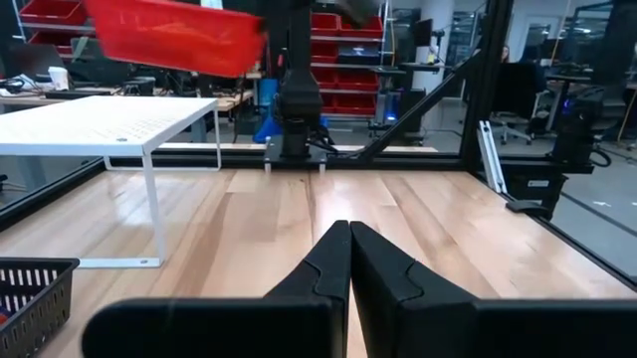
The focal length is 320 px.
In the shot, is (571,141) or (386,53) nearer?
(571,141)

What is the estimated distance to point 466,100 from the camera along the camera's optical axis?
64.5 centimetres

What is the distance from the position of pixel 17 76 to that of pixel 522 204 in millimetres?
2800

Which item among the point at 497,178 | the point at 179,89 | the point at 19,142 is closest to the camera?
the point at 19,142

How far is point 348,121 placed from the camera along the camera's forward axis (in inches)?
145.10

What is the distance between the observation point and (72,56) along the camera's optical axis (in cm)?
287.1

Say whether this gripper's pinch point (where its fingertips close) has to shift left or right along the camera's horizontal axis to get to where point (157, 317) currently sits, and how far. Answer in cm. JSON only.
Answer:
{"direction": "left", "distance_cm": 2.8}

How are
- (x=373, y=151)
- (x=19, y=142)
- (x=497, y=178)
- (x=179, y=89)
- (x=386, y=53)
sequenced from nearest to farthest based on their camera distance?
(x=19, y=142)
(x=497, y=178)
(x=373, y=151)
(x=179, y=89)
(x=386, y=53)

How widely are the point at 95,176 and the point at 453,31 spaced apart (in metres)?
3.98

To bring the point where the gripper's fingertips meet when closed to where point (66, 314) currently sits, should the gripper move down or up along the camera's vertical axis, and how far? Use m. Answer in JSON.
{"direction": "down", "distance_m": 0.092}

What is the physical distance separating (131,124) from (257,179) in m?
0.26

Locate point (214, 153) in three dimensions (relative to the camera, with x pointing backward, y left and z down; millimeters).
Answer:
(-666, 220, -59)

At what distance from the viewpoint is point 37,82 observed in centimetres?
202.8

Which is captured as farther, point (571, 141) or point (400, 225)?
point (571, 141)

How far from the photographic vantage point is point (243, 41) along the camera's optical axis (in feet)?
0.98

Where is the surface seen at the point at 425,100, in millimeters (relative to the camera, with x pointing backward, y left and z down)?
(-643, -209, -162)

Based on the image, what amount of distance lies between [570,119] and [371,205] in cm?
50.7

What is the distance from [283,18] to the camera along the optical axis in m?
0.33

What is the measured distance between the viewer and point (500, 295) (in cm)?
32.2

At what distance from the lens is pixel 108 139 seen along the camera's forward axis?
0.30 m

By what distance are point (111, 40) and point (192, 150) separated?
15.79 inches

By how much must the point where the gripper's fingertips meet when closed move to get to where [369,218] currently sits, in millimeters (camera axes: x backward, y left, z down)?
(-359, -60, 34)

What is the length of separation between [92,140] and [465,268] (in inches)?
16.10

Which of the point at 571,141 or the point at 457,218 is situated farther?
the point at 571,141

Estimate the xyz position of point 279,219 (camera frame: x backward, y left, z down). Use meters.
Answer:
(-0.456, 0.059, 0.053)

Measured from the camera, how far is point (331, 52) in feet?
11.75

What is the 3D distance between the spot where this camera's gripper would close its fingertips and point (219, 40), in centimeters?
25.7
